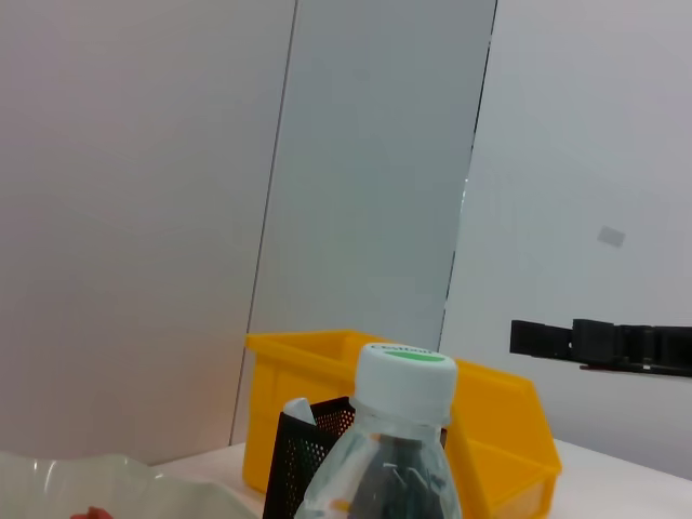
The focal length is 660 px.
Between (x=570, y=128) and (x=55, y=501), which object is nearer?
(x=55, y=501)

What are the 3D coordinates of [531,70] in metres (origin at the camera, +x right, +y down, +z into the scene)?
(0.266, -0.266, 0.918)

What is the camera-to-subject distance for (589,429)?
866 millimetres

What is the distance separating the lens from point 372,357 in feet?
0.663

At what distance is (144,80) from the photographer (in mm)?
479

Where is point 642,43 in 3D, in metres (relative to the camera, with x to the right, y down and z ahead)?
(0.392, -0.284, 0.859)

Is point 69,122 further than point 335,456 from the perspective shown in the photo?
Yes

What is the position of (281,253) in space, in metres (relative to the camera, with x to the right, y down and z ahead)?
(-0.055, -0.009, 0.631)

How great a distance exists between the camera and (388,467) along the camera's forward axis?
19.7 cm

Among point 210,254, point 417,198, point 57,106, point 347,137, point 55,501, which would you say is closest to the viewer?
point 55,501

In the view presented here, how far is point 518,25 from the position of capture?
3.049ft

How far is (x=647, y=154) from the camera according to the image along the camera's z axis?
85.3 centimetres

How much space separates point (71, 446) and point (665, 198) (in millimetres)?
739

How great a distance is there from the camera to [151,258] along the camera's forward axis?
0.506m

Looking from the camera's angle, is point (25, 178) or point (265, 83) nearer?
point (25, 178)

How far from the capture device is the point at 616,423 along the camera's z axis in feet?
2.802

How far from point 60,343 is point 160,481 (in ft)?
0.424

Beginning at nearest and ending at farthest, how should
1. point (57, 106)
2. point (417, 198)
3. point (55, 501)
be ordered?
point (55, 501)
point (57, 106)
point (417, 198)

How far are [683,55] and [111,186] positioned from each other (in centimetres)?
73.2

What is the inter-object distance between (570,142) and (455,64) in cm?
18.7

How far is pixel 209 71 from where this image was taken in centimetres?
52.8

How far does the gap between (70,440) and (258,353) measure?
145 mm

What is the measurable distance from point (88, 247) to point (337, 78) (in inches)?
12.71
